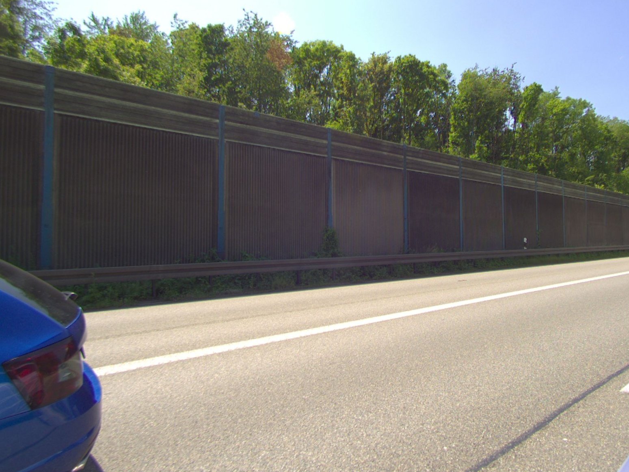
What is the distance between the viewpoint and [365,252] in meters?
15.0

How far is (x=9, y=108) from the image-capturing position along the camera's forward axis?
892 cm

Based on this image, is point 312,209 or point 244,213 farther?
point 312,209

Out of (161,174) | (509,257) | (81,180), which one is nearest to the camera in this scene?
(81,180)

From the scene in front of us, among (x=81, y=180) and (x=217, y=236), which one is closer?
(x=81, y=180)

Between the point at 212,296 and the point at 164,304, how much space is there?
47.3 inches

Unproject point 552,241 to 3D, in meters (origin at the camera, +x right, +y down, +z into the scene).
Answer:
(14.87, 0.35, 24.32)

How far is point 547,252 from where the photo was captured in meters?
21.0

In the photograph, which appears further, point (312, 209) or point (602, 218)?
point (602, 218)

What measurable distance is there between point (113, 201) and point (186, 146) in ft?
7.61

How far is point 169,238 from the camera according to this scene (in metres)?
10.8

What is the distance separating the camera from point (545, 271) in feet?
50.6

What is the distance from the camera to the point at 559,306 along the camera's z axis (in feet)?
26.0

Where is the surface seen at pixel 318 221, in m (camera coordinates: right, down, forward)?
(0.16, -0.46, 13.69)

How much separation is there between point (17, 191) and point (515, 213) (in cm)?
2153

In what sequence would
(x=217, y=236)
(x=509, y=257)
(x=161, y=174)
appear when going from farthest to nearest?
(x=509, y=257) > (x=217, y=236) > (x=161, y=174)

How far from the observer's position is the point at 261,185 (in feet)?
40.5

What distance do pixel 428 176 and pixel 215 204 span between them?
975 cm

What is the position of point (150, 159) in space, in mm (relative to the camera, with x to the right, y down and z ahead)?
(-4188, -1883, 10571)

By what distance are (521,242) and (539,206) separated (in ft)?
10.4

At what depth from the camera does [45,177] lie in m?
9.30

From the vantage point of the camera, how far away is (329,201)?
14095 mm

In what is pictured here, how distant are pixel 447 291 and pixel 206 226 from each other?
6.69 metres
